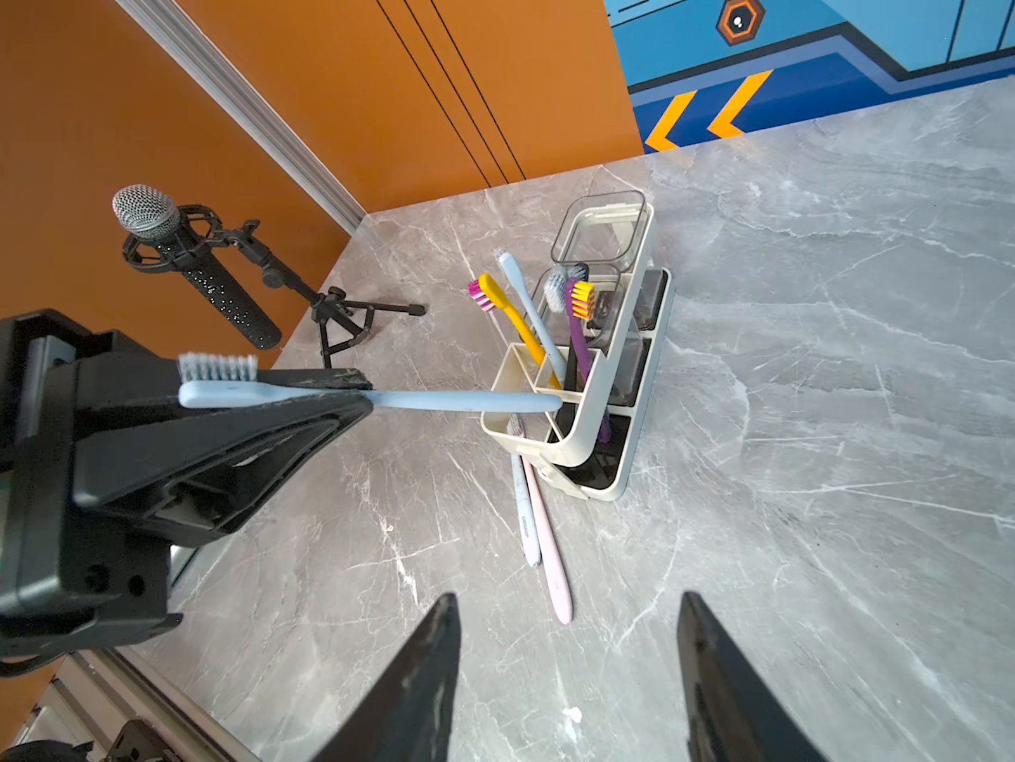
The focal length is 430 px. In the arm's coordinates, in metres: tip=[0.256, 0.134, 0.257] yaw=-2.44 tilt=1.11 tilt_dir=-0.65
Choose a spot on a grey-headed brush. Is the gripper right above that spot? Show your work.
Grey-headed brush: pixel (557, 283)
Spot straight below the gripper: (720, 665)
Offset right in the picture ≈ -0.032 m
Offset up in the picture ≈ 0.159 m
Picture right, in the arm's axes = (cos(yaw), sin(yaw)) = (cos(-2.44), sin(-2.44)) = (-0.764, -0.645)
Picture up, in the arm's axes = (-sin(yaw), cos(yaw)) = (0.645, -0.764)
Move = offset right × picture right + offset up × picture up = -0.032 × (-0.764, -0.645) + 0.159 × (0.645, -0.764) = (0.127, -0.101) m
New position = tip + move = (0.256, 0.134) + (0.127, -0.101) = (0.383, 0.033) m
Distance to move = √(0.127² + (-0.101)²) = 0.162 m
Lined up (within 0.02 m)? 0.162 ≥ 0.02, so no
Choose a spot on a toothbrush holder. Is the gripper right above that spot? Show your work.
Toothbrush holder: pixel (577, 439)
Spot straight below the gripper: (720, 665)
Offset right in the picture ≈ -0.057 m
Offset up in the picture ≈ 0.115 m
Picture right, in the arm's axes = (cos(yaw), sin(yaw)) = (cos(-2.44), sin(-2.44)) = (-0.764, -0.645)
Picture up, in the arm's axes = (-sin(yaw), cos(yaw)) = (0.645, -0.764)
Move = offset right × picture right + offset up × picture up = -0.057 × (-0.764, -0.645) + 0.115 × (0.645, -0.764) = (0.118, -0.051) m
New position = tip + move = (0.256, 0.134) + (0.118, -0.051) = (0.374, 0.083) m
Distance to move = √(0.118² + (-0.051)²) = 0.129 m
Lined up (within 0.02 m)? 0.129 ≥ 0.02, so no
